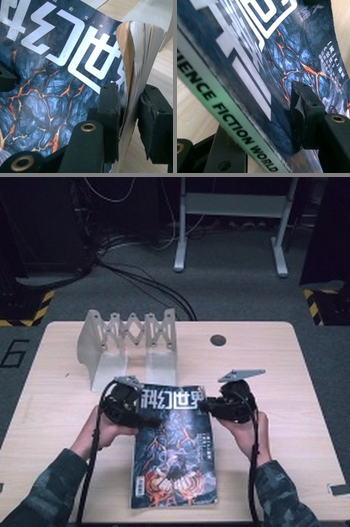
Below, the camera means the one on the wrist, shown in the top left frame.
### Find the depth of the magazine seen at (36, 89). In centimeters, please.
16.1 centimeters

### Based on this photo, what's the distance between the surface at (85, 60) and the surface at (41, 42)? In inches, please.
1.6 inches

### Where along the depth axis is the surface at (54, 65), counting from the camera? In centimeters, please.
15.4 centimeters

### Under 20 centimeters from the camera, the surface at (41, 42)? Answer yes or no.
Yes

